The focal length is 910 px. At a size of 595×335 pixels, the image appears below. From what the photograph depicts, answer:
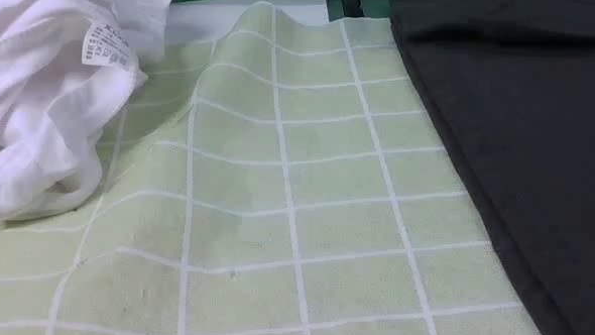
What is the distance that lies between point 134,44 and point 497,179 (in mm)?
204

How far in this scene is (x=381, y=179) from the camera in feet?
1.433

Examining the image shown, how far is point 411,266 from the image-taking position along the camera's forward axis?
1.248ft

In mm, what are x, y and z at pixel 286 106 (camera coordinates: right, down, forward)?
(-6, -33, 498)

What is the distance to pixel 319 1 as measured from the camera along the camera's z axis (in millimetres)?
621

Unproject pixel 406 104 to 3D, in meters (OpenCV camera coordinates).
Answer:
(0.060, -0.034, 0.494)

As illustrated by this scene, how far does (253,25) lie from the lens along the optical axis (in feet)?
1.831

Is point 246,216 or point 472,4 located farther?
point 472,4

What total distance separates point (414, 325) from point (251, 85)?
204 millimetres

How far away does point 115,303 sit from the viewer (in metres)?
0.362

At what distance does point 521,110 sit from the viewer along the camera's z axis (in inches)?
18.77

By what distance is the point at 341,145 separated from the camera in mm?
463

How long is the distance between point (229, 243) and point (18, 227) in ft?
0.334

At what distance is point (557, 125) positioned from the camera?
464 mm

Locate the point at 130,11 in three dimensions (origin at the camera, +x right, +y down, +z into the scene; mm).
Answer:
(-92, -86, 506)

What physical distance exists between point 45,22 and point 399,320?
225mm

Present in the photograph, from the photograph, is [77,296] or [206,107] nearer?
[77,296]

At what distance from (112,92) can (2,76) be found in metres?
0.051

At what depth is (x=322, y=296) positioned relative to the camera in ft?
1.205

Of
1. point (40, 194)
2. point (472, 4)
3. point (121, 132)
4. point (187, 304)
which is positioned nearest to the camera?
point (187, 304)

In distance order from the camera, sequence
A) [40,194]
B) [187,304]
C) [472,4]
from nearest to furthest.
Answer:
1. [187,304]
2. [40,194]
3. [472,4]

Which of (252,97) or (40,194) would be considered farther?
(252,97)

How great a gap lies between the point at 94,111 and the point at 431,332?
206 millimetres
